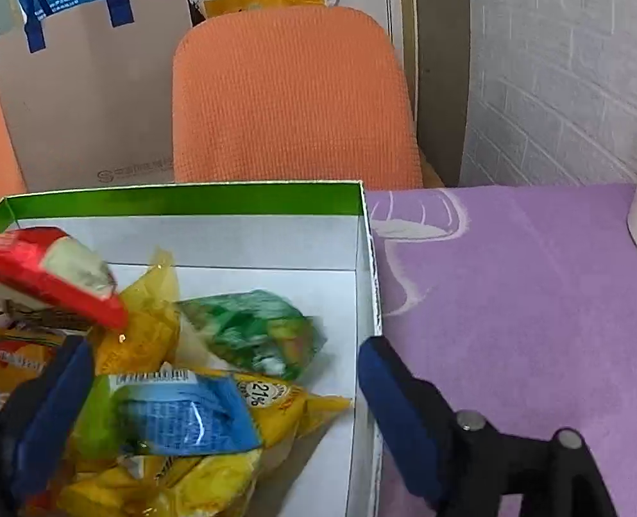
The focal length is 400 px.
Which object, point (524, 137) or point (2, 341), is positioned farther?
point (524, 137)

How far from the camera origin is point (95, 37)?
520 millimetres

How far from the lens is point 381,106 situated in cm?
54.4

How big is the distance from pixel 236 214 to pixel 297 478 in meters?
0.16

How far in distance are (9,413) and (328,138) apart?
54.3 centimetres

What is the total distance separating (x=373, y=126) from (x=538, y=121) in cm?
32.4

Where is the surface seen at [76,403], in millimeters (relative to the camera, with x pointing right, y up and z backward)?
(-60, -39, -83)

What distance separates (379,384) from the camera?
0.328 feet

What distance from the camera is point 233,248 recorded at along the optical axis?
26.0 centimetres

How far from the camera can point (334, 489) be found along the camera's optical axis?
0.15 meters

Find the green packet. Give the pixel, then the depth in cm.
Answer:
(254, 327), 17.2 cm

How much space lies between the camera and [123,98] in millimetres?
595

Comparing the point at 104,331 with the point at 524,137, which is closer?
the point at 104,331

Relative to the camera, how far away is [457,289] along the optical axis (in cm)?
25.3

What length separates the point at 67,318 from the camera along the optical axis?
165 mm

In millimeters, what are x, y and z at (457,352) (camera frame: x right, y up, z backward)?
(82, -54, -214)

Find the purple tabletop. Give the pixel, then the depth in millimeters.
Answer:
[530,295], 244 millimeters

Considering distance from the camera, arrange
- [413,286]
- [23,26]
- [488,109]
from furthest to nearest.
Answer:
[488,109] > [23,26] > [413,286]

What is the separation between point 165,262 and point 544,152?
2.154 feet
